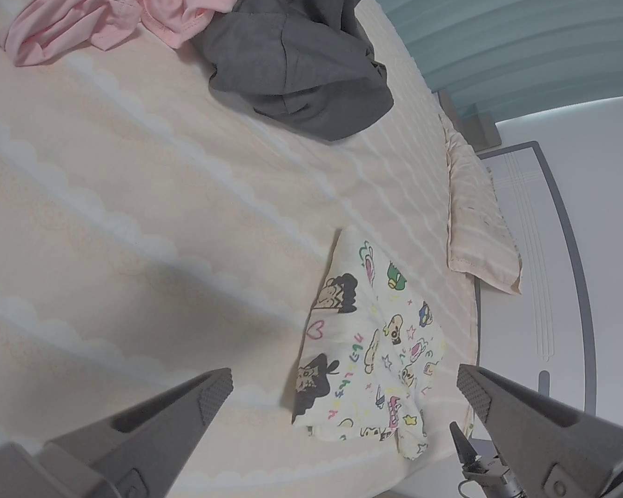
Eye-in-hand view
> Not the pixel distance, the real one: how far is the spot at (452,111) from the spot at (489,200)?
770 mm
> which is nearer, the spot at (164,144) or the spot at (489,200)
the spot at (164,144)
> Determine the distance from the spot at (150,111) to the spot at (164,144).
30 mm
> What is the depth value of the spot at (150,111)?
153 mm
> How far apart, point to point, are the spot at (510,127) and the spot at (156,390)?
1853 mm
